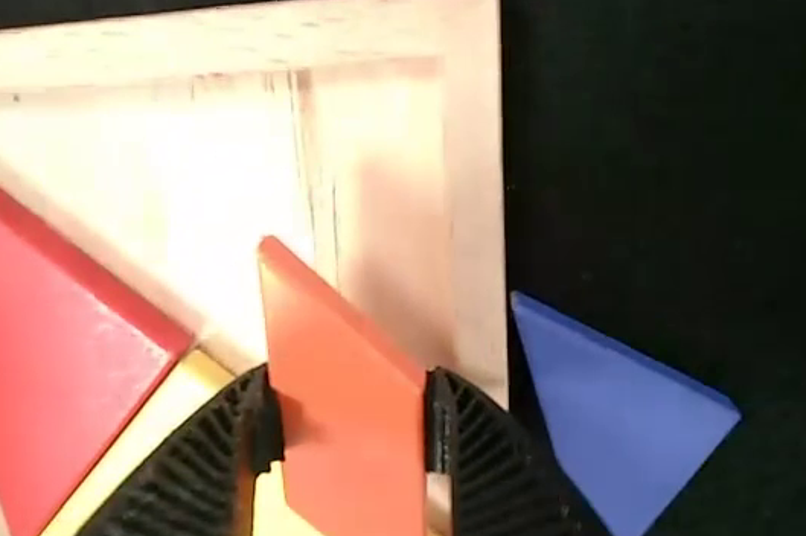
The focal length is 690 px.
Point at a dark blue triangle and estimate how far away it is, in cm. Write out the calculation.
Position in the image: (617, 411)
Endpoints: (515, 341), (688, 484)
Span in the image = sqrt((688 - 515)^2 + (484 - 341)^2) = 224 px
Physical span: about 4.3 cm
Depth = focal length * physical span / span in the image = 690 * 4.3 / 224 = 13.2 cm
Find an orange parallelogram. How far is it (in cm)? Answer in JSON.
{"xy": [349, 449], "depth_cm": 12.5}
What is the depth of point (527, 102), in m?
0.12
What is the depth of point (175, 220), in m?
0.13
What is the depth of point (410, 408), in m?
0.12
